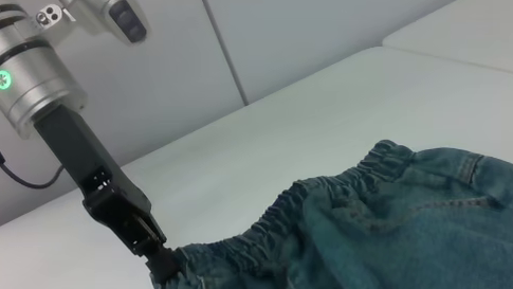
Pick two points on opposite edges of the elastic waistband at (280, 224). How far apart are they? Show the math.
Real size ≈ 19.7 cm
Edges: (196, 273), (410, 150)
Size in pixels = √((410 − 196)² + (273 − 150)²) = 247 px
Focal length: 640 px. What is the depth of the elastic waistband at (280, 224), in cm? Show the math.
Distance = focal length × real size ÷ size in pixels = 640 × 19.7 ÷ 247 = 51.0 cm
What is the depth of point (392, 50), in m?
0.818
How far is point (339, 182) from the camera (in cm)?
49.9
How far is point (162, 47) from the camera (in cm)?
77.7
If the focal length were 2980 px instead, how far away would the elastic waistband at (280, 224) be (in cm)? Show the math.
Distance = focal length × real size ÷ size in pixels = 2980 × 19.7 ÷ 247 = 237.7 cm
